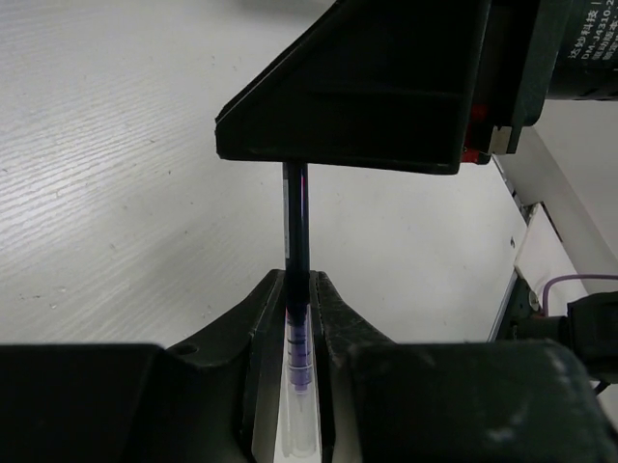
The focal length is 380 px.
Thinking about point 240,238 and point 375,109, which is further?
point 240,238

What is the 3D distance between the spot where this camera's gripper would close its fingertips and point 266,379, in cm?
5.9

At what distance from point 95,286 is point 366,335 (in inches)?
7.08

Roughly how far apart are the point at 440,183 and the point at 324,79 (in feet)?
1.269

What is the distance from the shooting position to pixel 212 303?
246mm

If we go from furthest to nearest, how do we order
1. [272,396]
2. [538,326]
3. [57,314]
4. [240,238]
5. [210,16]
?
[538,326] → [210,16] → [240,238] → [57,314] → [272,396]

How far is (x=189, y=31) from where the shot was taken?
0.933 feet

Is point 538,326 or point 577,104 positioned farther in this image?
point 577,104

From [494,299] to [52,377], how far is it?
52.7 centimetres

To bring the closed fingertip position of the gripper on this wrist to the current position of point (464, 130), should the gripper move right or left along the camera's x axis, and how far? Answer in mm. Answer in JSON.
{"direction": "right", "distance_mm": 53}

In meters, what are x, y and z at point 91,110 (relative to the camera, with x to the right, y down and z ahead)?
(-0.133, -0.076, 0.226)

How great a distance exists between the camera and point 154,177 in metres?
0.241

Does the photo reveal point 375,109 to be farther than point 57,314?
No

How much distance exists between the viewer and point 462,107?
11.3cm

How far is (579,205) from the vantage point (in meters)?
0.639

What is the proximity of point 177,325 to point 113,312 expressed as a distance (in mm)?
37

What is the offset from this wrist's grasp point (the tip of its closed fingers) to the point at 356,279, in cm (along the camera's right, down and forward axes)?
(4.6, 2.1, 18.6)

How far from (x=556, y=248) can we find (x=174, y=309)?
67.3 cm

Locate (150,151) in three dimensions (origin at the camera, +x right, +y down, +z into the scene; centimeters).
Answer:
(-10.5, -5.5, 24.3)

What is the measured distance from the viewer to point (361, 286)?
0.337 metres

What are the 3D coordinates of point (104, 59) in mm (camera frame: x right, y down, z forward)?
(-132, -113, 238)

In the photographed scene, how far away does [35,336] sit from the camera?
0.185 m

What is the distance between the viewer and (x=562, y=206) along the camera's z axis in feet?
2.148

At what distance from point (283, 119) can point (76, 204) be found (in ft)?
0.502

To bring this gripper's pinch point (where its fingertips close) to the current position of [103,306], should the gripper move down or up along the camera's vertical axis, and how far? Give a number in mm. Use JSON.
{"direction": "down", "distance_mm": 22}

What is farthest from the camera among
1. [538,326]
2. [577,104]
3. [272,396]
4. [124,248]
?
[577,104]

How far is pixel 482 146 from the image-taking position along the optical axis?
0.124m
